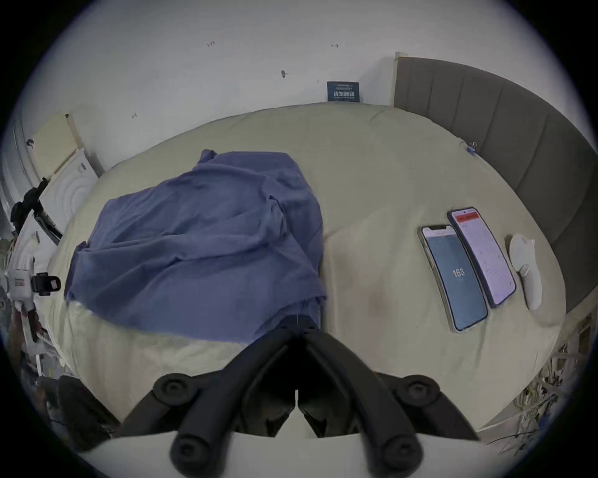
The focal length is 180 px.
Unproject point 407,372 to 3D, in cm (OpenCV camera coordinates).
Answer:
(10.2, 12.5, 11.4)

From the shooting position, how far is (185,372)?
126mm

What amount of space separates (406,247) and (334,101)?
91.9 centimetres

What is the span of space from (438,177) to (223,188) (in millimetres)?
391

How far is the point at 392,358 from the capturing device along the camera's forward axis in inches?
4.96

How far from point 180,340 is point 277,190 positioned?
0.224 meters

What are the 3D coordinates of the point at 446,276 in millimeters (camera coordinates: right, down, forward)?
(177, 45, 161)

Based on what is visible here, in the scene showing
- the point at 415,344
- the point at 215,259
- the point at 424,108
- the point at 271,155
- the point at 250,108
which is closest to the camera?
the point at 415,344

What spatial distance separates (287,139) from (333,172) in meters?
0.193

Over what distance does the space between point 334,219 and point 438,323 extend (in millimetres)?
177

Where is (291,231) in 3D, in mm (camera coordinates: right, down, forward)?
(-9, -9, 200)

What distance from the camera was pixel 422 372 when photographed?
0.361ft

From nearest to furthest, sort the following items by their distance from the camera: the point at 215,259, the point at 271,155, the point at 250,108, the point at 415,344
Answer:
the point at 415,344 < the point at 215,259 < the point at 271,155 < the point at 250,108

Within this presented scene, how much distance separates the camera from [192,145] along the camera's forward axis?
0.509m

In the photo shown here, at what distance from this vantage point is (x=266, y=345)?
0.073 metres

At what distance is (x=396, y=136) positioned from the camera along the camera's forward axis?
1.214 ft

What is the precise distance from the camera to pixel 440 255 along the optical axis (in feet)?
0.582

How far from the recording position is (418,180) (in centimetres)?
25.8

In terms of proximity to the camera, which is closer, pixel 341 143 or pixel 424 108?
pixel 341 143

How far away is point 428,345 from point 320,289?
12.9 cm

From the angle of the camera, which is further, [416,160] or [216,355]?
[416,160]

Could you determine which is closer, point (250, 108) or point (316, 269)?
point (316, 269)

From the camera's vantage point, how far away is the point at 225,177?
26.8cm
